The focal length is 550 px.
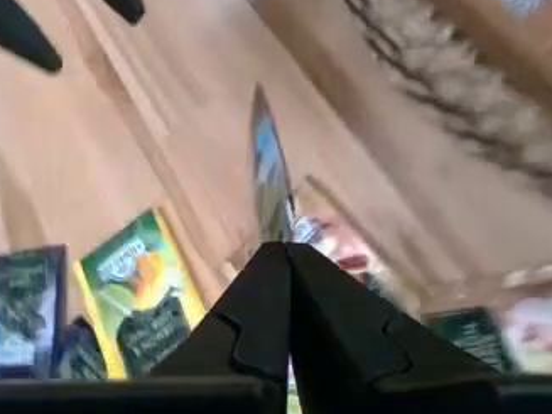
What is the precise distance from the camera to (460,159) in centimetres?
23.8

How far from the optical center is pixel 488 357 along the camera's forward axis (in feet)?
0.724

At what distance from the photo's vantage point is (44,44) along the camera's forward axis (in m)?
0.183

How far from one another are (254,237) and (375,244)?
60mm

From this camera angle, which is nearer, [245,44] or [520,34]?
[520,34]

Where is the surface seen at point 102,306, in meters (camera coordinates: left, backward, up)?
(0.095, -0.296, -0.054)

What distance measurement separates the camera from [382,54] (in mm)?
254

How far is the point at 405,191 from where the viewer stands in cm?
24.5

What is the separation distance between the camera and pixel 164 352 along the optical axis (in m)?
0.276

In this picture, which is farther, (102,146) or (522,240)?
(102,146)

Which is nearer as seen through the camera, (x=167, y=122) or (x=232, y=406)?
(x=232, y=406)

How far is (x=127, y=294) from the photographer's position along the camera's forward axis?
29.0 cm

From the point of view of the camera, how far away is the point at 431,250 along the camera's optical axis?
238 mm

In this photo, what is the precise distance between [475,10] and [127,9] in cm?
12.9

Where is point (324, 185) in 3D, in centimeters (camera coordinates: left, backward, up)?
(-2.3, -26.1, 1.1)

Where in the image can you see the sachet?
(269,186)

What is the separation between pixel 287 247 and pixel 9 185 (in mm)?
299

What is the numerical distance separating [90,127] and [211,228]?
11.0 cm
